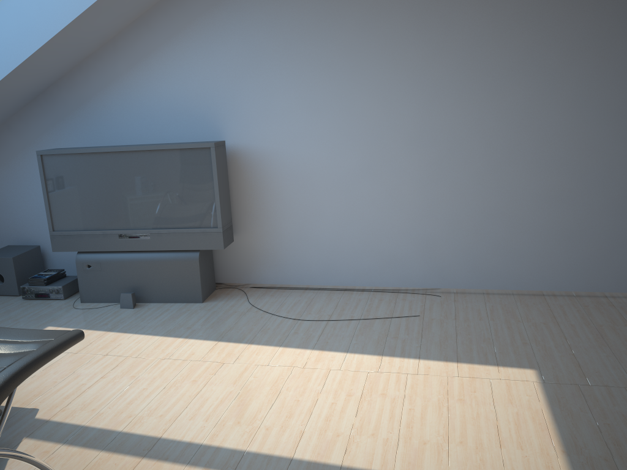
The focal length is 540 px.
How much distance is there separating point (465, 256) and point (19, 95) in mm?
4435

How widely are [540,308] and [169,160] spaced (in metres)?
3.38

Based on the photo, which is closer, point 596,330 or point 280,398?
point 280,398

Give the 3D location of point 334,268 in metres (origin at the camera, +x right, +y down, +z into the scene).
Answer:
(0.20, 0.31, 5.11)

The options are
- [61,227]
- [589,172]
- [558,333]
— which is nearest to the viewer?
[558,333]

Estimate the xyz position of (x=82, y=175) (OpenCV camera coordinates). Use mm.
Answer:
(-2093, -542, 4930)

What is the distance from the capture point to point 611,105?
4.27 meters

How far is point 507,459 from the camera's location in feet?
8.47

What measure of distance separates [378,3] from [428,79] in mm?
745

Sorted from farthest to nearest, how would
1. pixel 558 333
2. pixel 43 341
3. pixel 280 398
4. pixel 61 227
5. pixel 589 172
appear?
1. pixel 61 227
2. pixel 589 172
3. pixel 558 333
4. pixel 280 398
5. pixel 43 341

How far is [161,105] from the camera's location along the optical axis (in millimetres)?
5138

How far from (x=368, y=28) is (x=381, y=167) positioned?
1.17m

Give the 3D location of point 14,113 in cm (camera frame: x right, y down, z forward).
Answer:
(-303, -123, 550)

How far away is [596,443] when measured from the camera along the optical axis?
267cm

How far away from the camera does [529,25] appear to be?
14.0ft

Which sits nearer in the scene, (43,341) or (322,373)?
(43,341)

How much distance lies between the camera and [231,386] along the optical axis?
342cm

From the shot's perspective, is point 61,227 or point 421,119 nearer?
point 421,119

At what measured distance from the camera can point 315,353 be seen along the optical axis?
3.83 meters

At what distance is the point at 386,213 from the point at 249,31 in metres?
2.02

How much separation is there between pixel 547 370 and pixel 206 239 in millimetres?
2957

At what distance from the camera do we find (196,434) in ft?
9.58

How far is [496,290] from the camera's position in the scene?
15.8 feet
